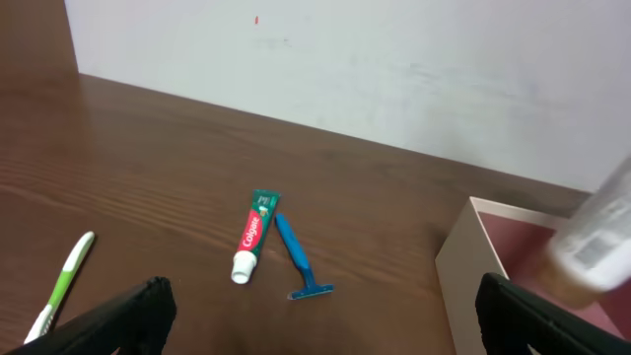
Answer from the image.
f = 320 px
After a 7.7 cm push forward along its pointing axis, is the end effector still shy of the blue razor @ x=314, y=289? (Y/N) Y.
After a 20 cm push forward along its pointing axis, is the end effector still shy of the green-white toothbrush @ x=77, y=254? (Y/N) N.
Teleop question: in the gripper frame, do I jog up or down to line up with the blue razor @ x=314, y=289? down
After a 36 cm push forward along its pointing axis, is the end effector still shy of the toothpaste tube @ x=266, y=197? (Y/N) N.
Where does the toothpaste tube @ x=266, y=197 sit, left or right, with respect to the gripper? left
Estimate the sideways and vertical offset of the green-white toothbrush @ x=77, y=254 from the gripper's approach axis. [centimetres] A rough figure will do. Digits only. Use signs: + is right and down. -21, 11
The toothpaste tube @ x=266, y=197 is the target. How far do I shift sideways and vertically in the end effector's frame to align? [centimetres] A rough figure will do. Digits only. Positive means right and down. -6, 12
